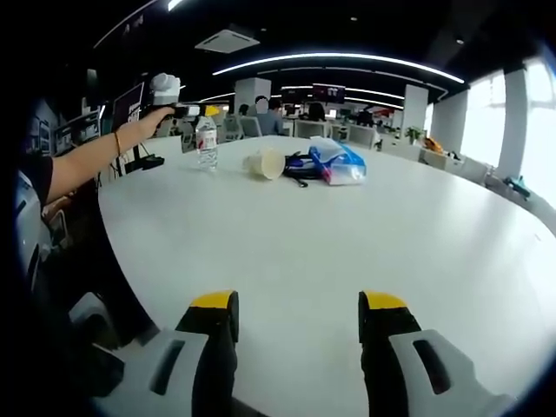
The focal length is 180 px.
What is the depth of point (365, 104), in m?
4.99
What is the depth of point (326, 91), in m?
3.10
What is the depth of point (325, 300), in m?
0.16
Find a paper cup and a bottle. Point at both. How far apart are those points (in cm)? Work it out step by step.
Paper cup: pixel (267, 164), depth ~ 40.1 cm
Bottle: pixel (205, 130), depth ~ 42.9 cm
Offset across the image ~ 21.4 cm
Depth offset = 42.9 - 40.1 = 2.8 cm
Total distance = sqrt(offset across the image**2 + depth offset**2) = sqrt(21.4**2 + 2.8**2) = 21.6 cm
